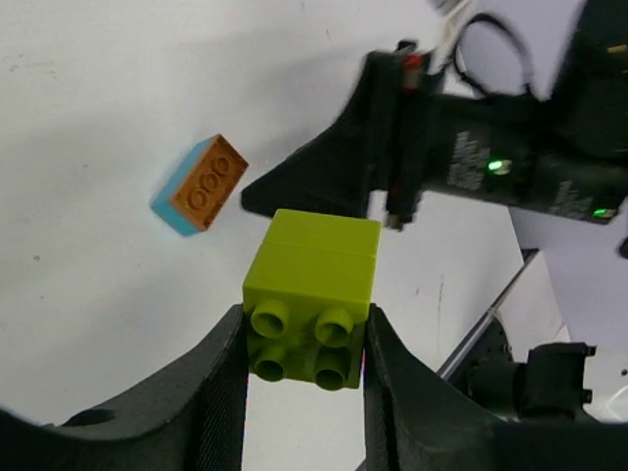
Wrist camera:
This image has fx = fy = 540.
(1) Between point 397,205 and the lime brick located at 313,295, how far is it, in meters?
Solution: They're about 0.17 meters apart.
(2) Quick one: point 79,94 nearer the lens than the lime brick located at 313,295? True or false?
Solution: false
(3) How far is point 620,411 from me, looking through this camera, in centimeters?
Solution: Somewhere near 48 centimeters.
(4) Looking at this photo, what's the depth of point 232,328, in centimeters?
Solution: Maybe 13 centimeters.
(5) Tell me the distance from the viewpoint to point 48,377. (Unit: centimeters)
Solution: The camera is 30 centimeters from point 48,377.
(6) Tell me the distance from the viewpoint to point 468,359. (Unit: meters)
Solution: Somewhere near 0.61 meters.
